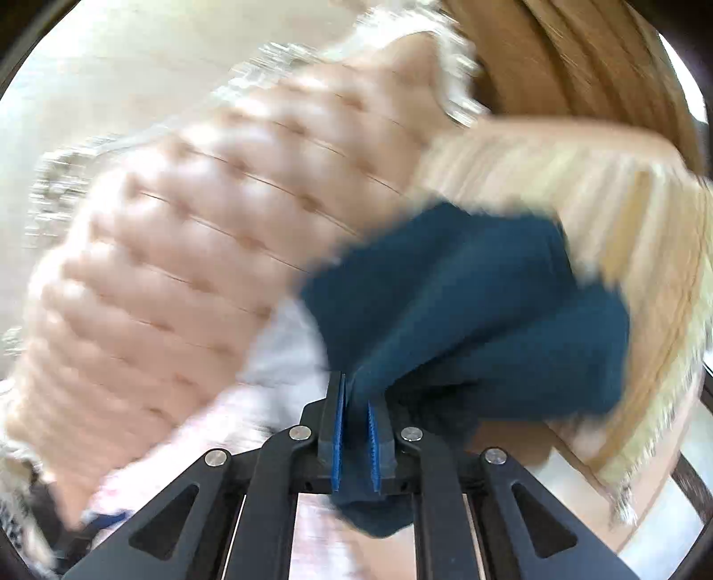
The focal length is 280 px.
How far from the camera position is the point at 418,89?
42.7 centimetres

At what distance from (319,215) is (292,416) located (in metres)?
0.344

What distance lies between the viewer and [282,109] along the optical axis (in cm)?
39.8

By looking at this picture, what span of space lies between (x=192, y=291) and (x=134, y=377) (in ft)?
0.840

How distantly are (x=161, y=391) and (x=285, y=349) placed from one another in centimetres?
32.1

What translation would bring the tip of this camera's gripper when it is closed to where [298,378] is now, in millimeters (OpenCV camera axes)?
(-94, 88, 329)

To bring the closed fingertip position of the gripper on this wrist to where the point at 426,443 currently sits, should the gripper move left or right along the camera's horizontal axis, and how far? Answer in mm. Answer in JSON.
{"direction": "right", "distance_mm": 21}

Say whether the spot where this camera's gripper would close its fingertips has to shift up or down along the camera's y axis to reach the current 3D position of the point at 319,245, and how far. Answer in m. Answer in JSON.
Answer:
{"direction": "up", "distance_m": 0.148}

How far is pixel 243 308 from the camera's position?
0.491 meters

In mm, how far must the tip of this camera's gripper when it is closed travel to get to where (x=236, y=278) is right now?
410

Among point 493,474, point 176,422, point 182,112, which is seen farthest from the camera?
point 176,422

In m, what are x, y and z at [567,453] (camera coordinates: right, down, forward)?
(0.185, 0.127, 0.156)

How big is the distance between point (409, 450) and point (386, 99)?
57.3cm

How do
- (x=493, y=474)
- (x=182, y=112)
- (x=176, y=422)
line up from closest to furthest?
(x=493, y=474) < (x=182, y=112) < (x=176, y=422)

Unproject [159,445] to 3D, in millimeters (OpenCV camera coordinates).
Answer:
(-498, 360, 512)

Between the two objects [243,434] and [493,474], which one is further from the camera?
[243,434]

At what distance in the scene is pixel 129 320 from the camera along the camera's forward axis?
41.6 cm

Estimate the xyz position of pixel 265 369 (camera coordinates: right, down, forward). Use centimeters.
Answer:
(-16.7, 12.1, 50.1)

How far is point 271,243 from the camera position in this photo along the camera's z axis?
468mm

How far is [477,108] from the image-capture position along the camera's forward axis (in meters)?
0.397

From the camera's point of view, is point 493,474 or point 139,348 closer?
point 493,474

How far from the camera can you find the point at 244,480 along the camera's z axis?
6.1cm

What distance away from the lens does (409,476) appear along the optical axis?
2.58 inches

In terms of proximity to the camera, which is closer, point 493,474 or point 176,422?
point 493,474

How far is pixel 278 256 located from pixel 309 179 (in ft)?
0.493

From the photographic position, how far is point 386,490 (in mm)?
66

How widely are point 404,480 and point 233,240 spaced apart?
47.2 cm
